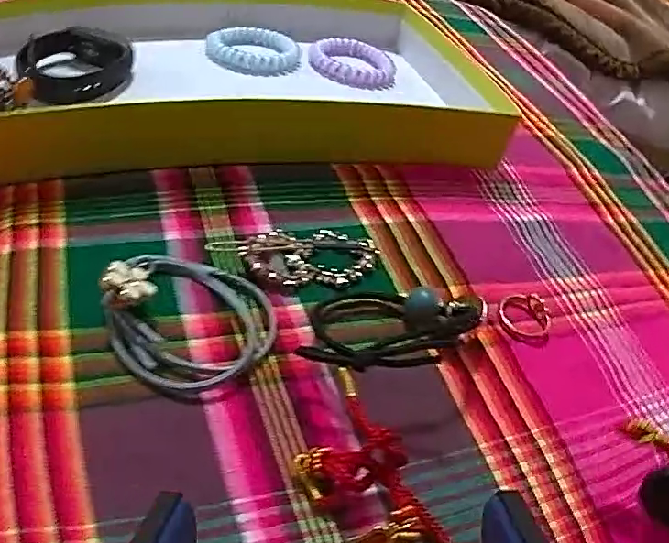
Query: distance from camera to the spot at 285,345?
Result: The camera is 17.1 cm from the spot at 285,345.
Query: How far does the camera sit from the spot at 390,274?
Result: Roughly 20.4 cm from the viewpoint.
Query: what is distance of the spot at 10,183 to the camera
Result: The camera is 19.6 cm from the spot at 10,183.
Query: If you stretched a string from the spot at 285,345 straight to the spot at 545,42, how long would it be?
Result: My estimate is 67.0 cm.
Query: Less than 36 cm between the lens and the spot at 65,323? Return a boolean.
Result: True
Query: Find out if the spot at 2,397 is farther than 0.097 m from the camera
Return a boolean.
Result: True
